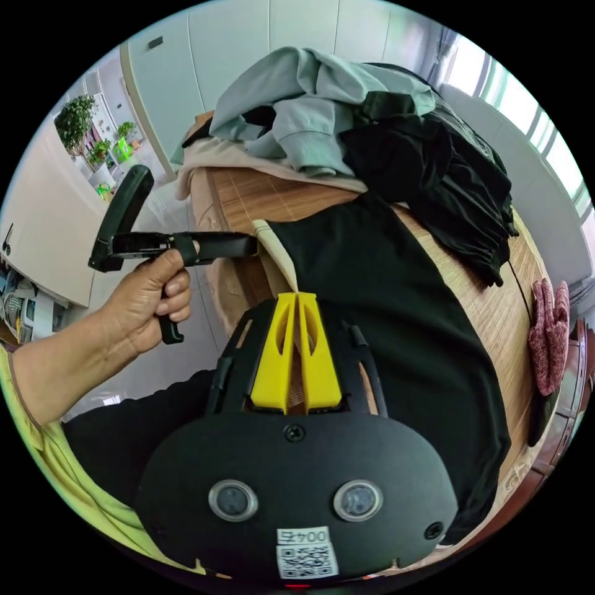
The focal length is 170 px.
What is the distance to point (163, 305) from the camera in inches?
7.80

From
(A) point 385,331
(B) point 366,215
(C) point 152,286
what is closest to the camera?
(C) point 152,286

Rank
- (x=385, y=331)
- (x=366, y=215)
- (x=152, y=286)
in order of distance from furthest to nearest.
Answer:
(x=366, y=215)
(x=385, y=331)
(x=152, y=286)

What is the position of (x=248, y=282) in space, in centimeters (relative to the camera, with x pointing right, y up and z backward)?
(-7.8, 3.1, -26.5)

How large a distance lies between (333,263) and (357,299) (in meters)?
0.070

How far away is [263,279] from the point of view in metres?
0.265

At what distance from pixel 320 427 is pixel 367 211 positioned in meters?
0.376

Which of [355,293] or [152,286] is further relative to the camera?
[355,293]

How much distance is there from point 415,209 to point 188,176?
26.46 inches

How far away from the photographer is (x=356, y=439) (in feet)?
0.139

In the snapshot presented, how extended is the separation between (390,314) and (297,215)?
9.63 inches

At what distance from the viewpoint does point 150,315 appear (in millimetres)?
183

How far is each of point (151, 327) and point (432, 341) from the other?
0.437m

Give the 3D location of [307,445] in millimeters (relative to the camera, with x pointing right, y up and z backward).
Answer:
(3, -43, -42)

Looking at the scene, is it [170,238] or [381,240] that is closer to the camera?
[170,238]

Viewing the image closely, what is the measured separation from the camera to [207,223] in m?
0.320

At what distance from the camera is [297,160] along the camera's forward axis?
0.867 ft

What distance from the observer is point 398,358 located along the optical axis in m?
0.225

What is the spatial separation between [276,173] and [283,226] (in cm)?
17.6

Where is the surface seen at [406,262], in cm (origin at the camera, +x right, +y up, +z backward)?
(19.7, 7.4, -27.8)

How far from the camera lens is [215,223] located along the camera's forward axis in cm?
30.9

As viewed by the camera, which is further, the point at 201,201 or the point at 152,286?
the point at 201,201

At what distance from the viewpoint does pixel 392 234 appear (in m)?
0.296
